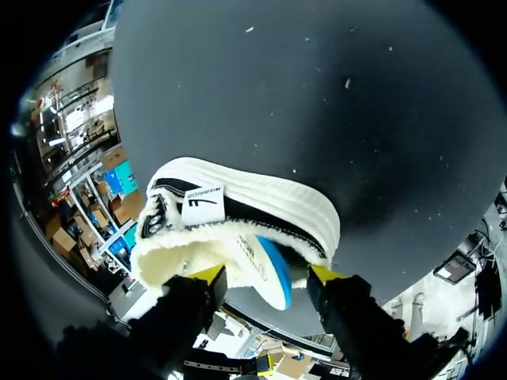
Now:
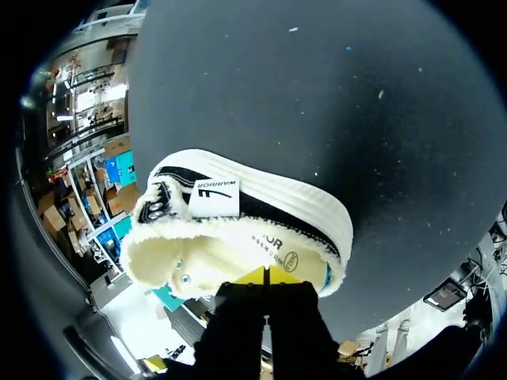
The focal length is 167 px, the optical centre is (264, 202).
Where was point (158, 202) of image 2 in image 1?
[157, 215]
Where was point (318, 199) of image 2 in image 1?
[297, 194]
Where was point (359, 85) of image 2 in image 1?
[325, 74]
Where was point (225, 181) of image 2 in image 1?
[211, 189]
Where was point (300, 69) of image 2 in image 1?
[264, 68]
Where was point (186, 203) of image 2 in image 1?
[179, 213]
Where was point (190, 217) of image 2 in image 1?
[183, 227]
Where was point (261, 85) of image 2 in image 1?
[230, 90]
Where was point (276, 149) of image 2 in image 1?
[255, 149]
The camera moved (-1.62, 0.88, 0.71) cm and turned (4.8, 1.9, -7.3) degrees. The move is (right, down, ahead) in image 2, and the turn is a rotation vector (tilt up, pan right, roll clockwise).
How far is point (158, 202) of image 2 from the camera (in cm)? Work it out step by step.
In image 1: (157, 215)
Lens distortion: too large to triangulate
Depth by eye: about 11.6 cm
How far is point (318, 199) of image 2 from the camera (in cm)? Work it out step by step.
In image 1: (297, 194)
Lens distortion: small
With the camera's turn undone = (297, 194) rotated by (-4.8, -1.9, 7.3) degrees = (291, 212)
Parallax in x = 291 - 318 = -27 px
Pixels from centre = 291 - 264 = 27 px
Depth = (focal length * move right - pixels from centre * move ahead) / parallax = (167 * (-1.62) - 27 * 0.71) / (-27) = (-270.54 - 19.17) / (-27) = -289.71 / (-27) = 10.7 cm
